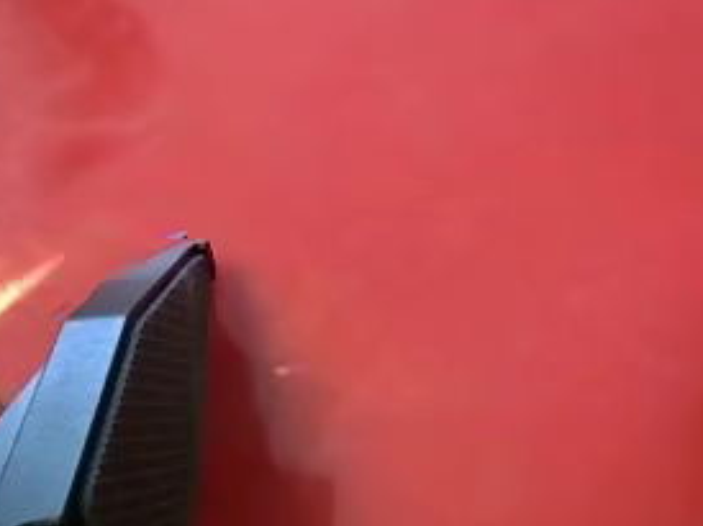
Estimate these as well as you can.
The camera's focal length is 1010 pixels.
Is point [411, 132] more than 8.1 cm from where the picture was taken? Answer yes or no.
yes

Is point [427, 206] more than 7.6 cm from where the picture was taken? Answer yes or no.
yes

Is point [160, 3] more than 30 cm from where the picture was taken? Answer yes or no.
no

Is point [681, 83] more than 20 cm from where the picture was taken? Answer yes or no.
no

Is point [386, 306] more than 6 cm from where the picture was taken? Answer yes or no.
yes

